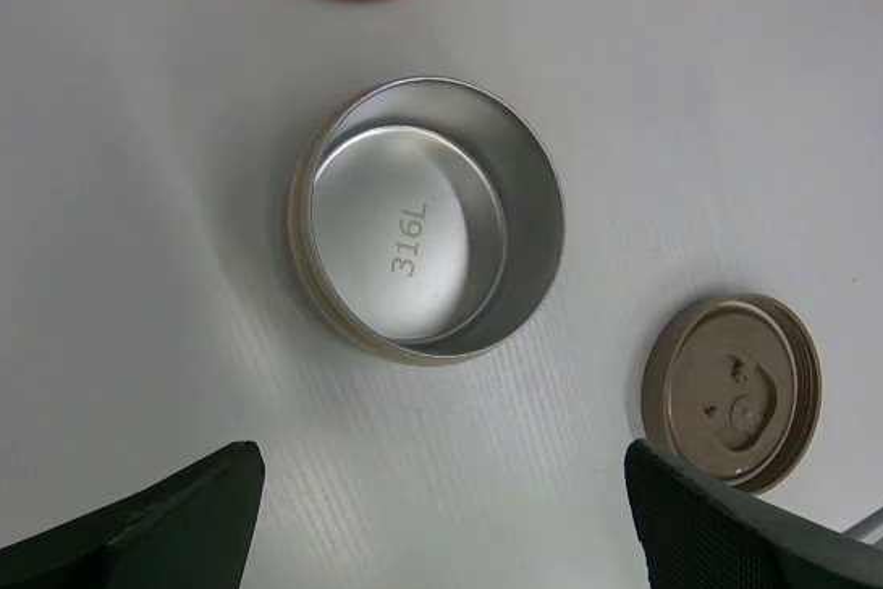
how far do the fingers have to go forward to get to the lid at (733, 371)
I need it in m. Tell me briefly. Along the tool axis, the lid at (733, 371) sits beyond the tool tip by 0.157 metres.
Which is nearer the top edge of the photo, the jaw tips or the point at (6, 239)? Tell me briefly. The point at (6, 239) is closer to the top edge than the jaw tips.
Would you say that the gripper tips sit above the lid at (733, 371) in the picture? No.
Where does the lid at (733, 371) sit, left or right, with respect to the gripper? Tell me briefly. In the photo, the lid at (733, 371) is found to the right of the gripper.
